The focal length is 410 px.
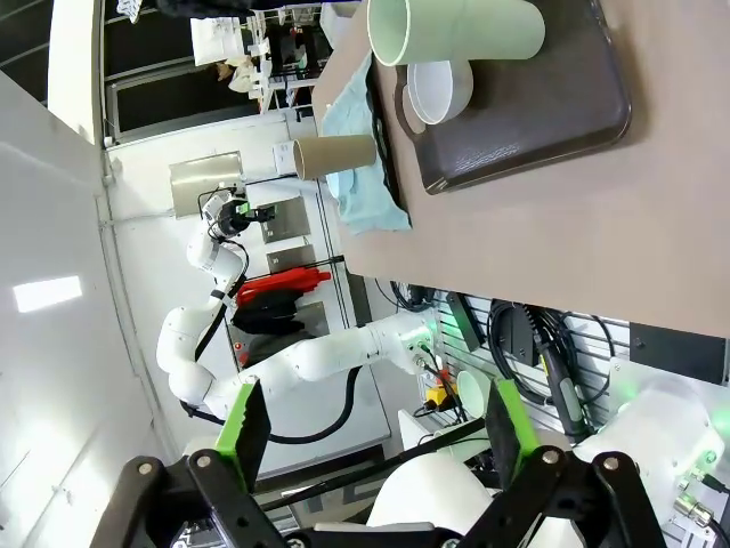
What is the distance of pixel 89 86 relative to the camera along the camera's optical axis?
3.05 meters

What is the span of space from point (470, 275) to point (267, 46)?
2931mm

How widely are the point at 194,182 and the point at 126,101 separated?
1.25 m

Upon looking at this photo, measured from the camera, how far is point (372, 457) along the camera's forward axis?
16.603ft

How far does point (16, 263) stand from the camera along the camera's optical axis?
1876 mm

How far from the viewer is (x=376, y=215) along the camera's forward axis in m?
0.86

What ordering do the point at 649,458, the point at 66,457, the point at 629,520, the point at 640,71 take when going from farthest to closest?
the point at 66,457 → the point at 649,458 → the point at 640,71 → the point at 629,520

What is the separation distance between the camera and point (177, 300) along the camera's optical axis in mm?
4039

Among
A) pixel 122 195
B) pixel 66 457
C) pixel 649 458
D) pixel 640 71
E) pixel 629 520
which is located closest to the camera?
pixel 629 520

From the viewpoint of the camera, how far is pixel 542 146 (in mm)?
390

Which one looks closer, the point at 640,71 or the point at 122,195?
the point at 640,71

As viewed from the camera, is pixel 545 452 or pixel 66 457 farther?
pixel 66 457

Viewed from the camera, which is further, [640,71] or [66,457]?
[66,457]

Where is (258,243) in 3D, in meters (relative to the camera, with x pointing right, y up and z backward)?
(-1.195, 0.420, -4.297)

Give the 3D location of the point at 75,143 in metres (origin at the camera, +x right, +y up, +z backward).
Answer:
(-2.674, 1.270, -2.931)

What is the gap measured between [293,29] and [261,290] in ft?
8.34

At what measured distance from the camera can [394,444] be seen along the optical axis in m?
4.65

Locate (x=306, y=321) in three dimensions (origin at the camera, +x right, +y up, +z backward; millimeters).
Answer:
(-711, -426, -4550)

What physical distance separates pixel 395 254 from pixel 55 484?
2329 mm

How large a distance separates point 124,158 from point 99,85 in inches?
34.66

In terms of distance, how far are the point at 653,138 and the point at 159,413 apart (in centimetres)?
458.8

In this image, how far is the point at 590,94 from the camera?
0.31 m

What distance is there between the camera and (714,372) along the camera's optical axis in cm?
35.6
